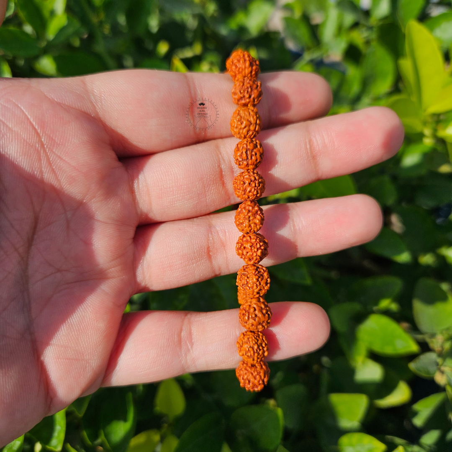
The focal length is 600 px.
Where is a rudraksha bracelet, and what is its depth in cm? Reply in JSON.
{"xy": [250, 222], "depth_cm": 16.0}
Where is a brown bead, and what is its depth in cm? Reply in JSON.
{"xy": [242, 65], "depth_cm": 16.5}
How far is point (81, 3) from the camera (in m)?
0.167
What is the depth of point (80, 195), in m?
0.159
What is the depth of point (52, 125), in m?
0.158
